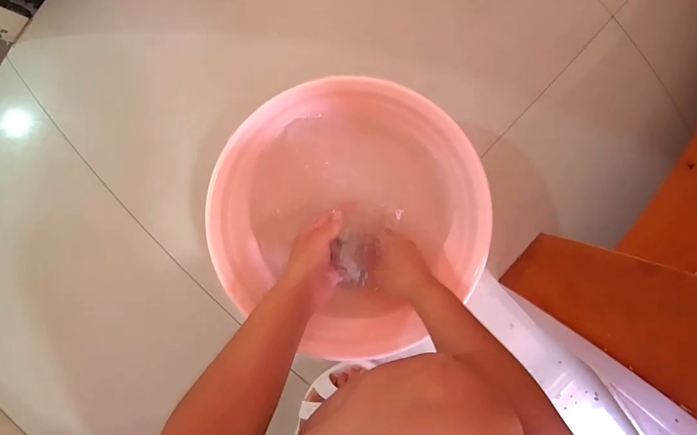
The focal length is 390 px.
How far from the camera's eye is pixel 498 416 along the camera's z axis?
204mm

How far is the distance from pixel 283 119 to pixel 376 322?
0.278m

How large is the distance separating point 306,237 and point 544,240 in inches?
13.17

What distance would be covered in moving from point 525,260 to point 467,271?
5.23 inches

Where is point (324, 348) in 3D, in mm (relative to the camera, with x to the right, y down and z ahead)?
(-28, 152, 441)

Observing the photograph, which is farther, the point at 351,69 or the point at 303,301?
the point at 351,69

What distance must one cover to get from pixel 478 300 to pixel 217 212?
1.231 feet

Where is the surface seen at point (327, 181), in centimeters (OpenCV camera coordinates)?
(-2.6, -4.5, 48.9)

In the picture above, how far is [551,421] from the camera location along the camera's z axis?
0.254m

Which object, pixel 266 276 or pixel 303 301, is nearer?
pixel 303 301

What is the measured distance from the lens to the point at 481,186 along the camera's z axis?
0.428 metres

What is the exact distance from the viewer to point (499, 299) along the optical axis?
54.5cm

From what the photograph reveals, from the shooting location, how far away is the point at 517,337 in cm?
54.5

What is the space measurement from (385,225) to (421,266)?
89mm

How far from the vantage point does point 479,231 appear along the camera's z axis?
43.5 centimetres

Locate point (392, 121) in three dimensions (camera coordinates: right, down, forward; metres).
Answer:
(0.052, -0.115, 0.456)

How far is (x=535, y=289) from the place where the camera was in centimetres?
43.5

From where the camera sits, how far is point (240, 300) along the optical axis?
439 millimetres

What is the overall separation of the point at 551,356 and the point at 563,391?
8.5 cm

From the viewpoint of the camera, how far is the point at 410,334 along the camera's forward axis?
0.464 meters
